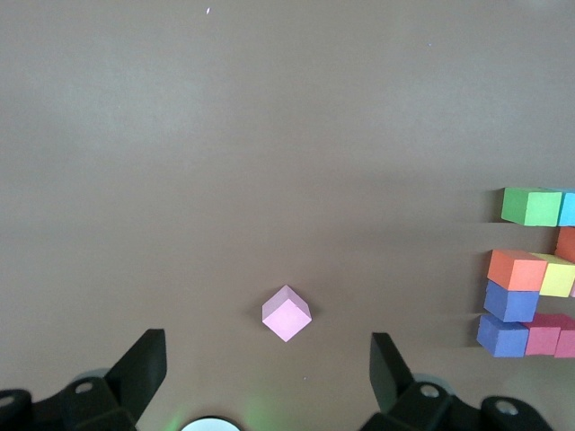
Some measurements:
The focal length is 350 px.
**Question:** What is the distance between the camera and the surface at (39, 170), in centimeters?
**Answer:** 57.6 cm.

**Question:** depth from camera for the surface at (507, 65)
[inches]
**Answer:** 23.2 in.

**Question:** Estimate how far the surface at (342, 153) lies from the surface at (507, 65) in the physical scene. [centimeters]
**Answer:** 31.7 cm.

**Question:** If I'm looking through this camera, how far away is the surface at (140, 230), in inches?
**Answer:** 24.0 in.

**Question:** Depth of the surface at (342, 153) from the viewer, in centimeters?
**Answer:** 60.4 cm.

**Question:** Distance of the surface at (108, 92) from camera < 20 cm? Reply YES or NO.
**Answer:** NO.

